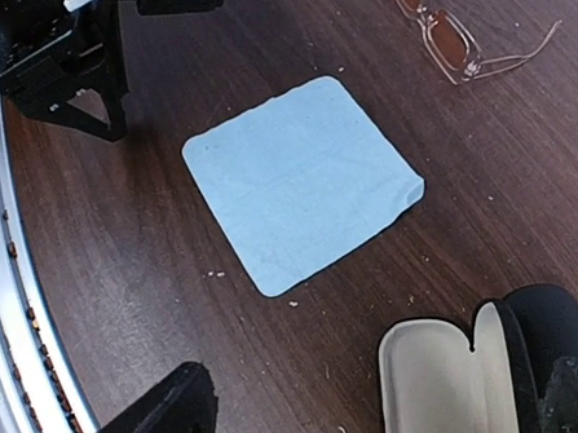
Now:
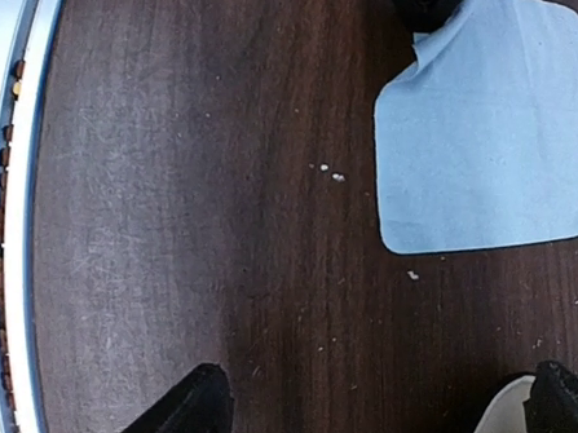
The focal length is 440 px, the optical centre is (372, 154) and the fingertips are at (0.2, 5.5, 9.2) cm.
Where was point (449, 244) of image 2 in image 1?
[306, 273]
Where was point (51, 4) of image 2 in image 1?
[27, 269]
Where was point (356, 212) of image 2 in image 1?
[240, 287]
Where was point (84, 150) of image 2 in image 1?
[87, 334]
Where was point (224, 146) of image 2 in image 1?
[155, 292]
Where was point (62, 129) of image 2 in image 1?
[71, 331]
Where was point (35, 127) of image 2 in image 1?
[56, 338]
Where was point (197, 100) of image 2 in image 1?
[129, 276]
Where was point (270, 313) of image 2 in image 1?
[225, 366]
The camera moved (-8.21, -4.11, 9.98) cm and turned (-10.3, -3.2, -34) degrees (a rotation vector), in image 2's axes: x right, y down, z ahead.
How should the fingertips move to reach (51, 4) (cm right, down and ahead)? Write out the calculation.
In image 1: (27, 269)
Lens distortion: too large to triangulate
Depth by eye ≈ 15.0 cm
Right of the camera ≈ -14.2 cm
Down from the camera ≈ -6.6 cm
Offset = (right, down, depth) − fingertips = (-14.2, -6.6, 15.0) − (0.2, 5.5, 9.2) = (-14.4, -12.1, 5.8) cm
Would the fingertips close on that exact spot? no
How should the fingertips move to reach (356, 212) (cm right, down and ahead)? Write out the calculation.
In image 1: (240, 287)
Lens distortion: too large to triangulate
Depth by eye ≈ 17.4 cm
Right of the camera = (x − centre x) × depth ÷ focal length = (356 − 372) × 17.4 ÷ 440 = -0.6 cm
Down from the camera = (y − centre y) × depth ÷ focal length = (212 − 154) × 17.4 ÷ 440 = 2.3 cm
Offset = (right, down, depth) − fingertips = (-0.6, 2.3, 17.4) − (0.2, 5.5, 9.2) = (-0.8, -3.2, 8.2) cm
Would the fingertips close on that exact spot? no
